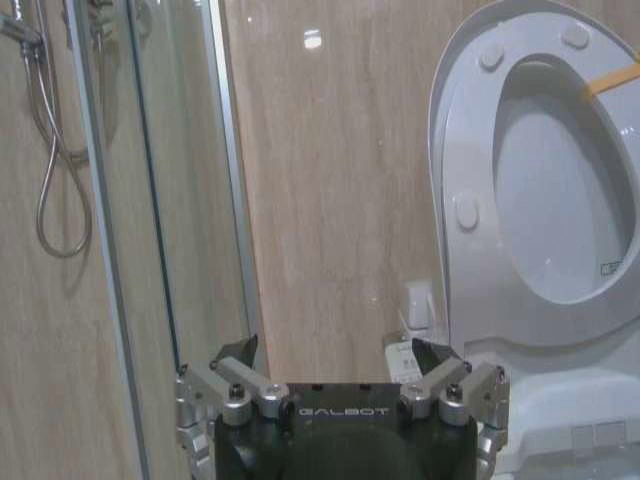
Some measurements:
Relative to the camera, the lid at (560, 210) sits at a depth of 0.563 m.
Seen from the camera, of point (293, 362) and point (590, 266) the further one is point (293, 362).
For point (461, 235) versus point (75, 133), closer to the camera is point (461, 235).
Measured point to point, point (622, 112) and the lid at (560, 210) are 0.140 m apart.
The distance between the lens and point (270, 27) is 0.888 m.
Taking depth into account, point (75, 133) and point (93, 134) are 0.539 m apart.
